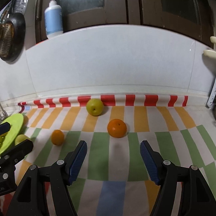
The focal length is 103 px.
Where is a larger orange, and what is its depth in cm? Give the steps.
Location: (117, 128)
Endpoints: (117, 118), (117, 138)
Span in the image = 138 − 118 = 20 px
True span ≈ 4.1 cm
Depth = focal length × true span / span in the image = 103 × 4.1 / 20 = 21.1 cm
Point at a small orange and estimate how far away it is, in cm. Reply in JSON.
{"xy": [57, 137], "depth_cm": 19.9}
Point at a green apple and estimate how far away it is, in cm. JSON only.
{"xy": [95, 107], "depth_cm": 26.6}
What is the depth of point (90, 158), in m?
0.18
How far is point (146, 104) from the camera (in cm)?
31.5
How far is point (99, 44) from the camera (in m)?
0.23
